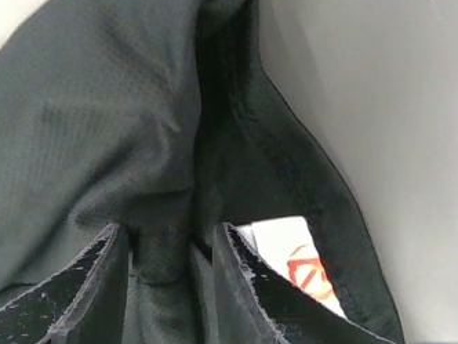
<question>The black cloth at <87, 104> right of the gripper? (yes/no)</question>
<answer>No.</answer>
<question>State whether the white neck label at <294, 257> appears left or right of the gripper.</question>
<answer>right</answer>
